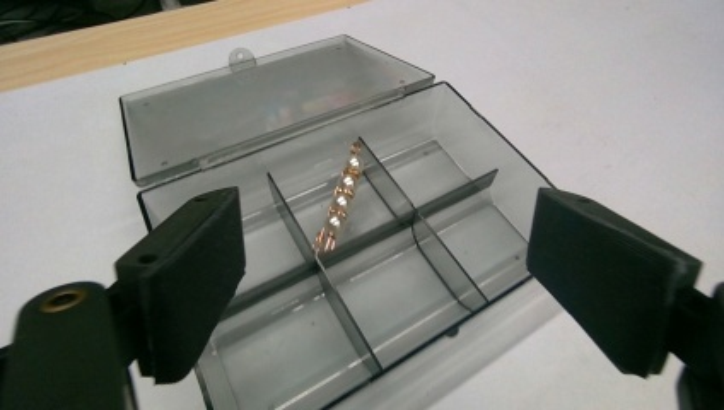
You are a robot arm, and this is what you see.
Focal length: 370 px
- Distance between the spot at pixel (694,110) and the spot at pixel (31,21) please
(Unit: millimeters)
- 2010mm or so.
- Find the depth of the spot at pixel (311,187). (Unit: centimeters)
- 23.1cm or so.
